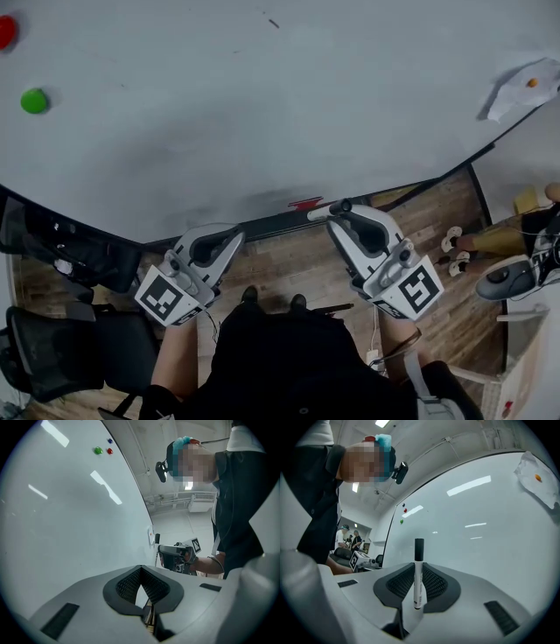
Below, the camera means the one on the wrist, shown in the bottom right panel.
1. Find the distance between the whiteboard marker at (418, 573) and the camera. Use cm. Round it.
About 11 cm.
2. Find the distance between point (471, 534) and the camera. Use cm. Round it.
About 15 cm.
3. Find the distance between point (420, 537) and the camera. Use cm. Round it.
About 28 cm.
4. Find the distance between point (459, 518) and the camera. Use cm. Round it.
About 19 cm.
